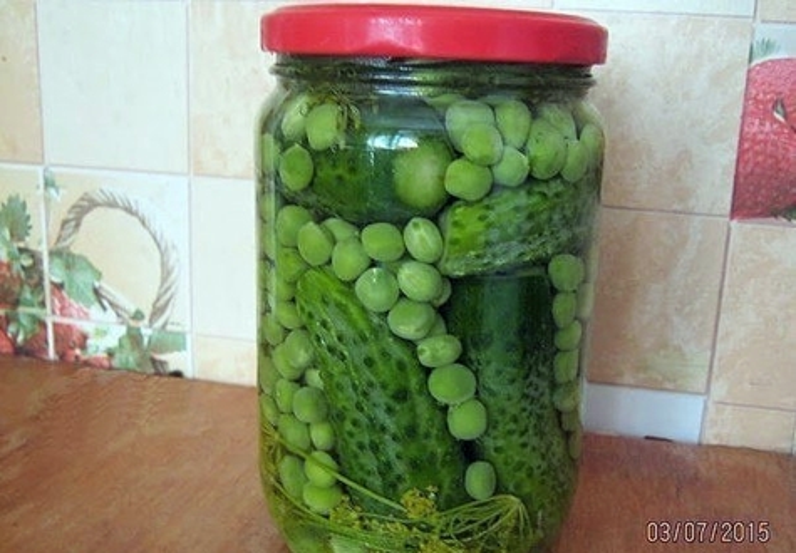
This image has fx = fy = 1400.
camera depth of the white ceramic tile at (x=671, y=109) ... 72 centimetres
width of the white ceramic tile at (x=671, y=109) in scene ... 10 centimetres
